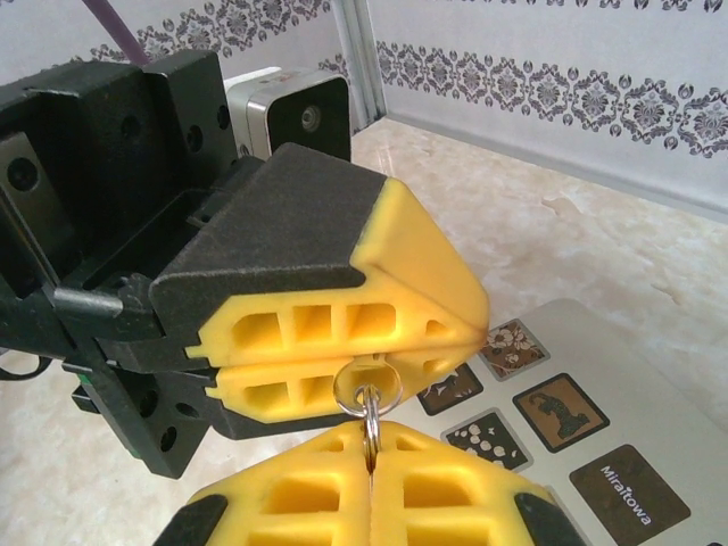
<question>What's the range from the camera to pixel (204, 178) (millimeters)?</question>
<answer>116 millimeters</answer>
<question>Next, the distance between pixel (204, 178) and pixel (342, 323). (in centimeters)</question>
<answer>5.8 centimeters</answer>
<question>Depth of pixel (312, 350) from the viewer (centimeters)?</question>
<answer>9.2 centimeters</answer>
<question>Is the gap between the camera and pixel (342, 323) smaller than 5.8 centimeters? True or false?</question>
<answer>false</answer>
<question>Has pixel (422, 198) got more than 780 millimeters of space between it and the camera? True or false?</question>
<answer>false</answer>
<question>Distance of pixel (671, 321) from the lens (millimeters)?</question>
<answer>373 millimeters</answer>
